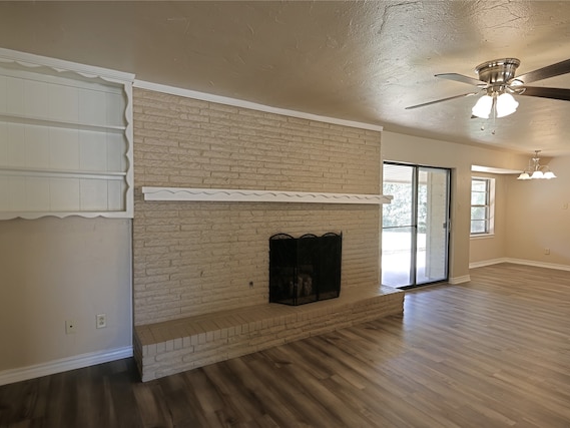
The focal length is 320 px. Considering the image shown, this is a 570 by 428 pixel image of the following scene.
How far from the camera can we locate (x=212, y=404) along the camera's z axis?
2.23 meters

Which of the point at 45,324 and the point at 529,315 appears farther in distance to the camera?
the point at 529,315

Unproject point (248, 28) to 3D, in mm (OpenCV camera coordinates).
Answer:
(-218, -1120, 1908)

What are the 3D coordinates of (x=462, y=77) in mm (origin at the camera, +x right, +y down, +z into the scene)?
(1156, -889, 2053)

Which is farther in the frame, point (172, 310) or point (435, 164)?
point (435, 164)

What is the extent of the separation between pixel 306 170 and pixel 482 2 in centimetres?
243

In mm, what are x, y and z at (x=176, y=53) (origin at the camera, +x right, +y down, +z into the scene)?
(-770, -1141, 2249)

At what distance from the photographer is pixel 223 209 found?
3.28 meters

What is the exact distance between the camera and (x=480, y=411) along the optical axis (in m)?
2.15

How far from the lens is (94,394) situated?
7.63 ft

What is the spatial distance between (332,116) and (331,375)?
289cm

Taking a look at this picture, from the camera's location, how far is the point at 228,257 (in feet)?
10.9

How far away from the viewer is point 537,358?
9.49 feet

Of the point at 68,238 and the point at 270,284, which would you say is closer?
the point at 68,238

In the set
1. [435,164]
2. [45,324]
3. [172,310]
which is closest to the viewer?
[45,324]

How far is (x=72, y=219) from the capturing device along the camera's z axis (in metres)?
2.62

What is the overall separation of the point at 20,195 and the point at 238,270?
1947mm

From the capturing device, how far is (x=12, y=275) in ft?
8.00

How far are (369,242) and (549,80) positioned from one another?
2.57 metres

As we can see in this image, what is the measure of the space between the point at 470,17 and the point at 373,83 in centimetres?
104

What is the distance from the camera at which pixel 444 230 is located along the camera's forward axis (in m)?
5.58

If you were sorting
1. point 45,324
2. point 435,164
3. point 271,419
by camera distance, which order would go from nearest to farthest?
point 271,419 → point 45,324 → point 435,164

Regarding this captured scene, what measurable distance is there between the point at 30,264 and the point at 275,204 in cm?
227
